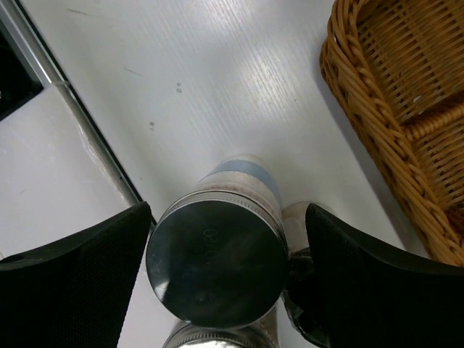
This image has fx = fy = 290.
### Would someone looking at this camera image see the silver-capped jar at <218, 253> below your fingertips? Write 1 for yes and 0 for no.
1

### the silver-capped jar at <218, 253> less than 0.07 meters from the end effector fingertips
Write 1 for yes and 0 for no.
1

